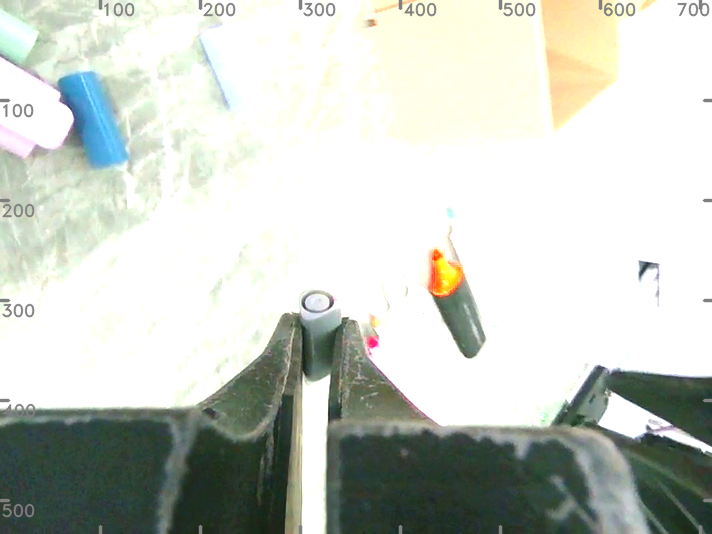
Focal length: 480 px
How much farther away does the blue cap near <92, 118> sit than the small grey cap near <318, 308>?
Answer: 0.026 m.
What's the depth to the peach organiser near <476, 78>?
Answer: 0.218 m.
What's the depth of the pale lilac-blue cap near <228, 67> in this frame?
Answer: 0.185 m.
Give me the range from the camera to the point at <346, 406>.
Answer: 0.080 m.
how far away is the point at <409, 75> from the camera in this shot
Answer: 0.242 m.
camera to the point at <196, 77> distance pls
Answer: 0.186 m.
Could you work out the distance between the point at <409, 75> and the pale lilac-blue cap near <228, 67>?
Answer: 0.097 m.
